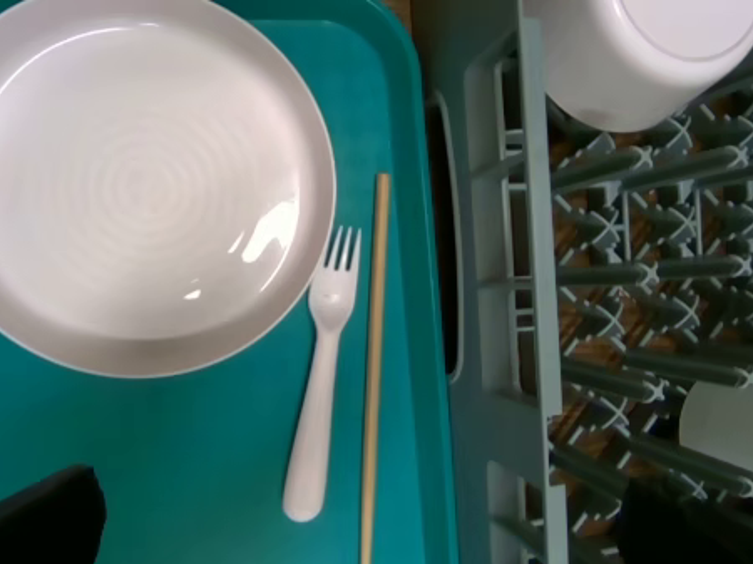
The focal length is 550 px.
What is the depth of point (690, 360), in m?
0.28
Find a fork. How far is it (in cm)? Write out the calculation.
Position in the image: (333, 287)
Edges: (299, 521), (341, 228)
Size in pixels = √((341 - 299)² + (521 - 228)²) = 296 px
Actual size ≈ 15.9 cm
Distance = focal length · actual size / size in pixels = 550 · 15.9 / 296 = 29.5 cm
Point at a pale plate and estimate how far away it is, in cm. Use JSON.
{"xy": [124, 169], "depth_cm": 27.0}
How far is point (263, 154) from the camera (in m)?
0.28
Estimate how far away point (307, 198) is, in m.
0.29
